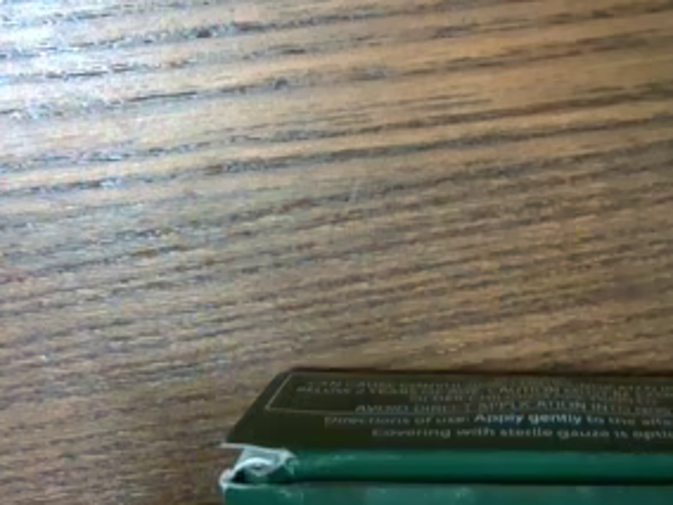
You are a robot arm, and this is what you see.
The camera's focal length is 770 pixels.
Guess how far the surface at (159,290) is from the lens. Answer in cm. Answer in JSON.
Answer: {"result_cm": 9.9}
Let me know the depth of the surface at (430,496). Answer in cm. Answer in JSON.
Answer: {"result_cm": 7.1}
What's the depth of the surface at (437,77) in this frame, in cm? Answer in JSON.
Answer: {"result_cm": 8.8}
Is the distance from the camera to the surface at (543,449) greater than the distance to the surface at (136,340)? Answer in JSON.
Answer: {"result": false}
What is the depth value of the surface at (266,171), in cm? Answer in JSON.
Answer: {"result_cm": 9.4}
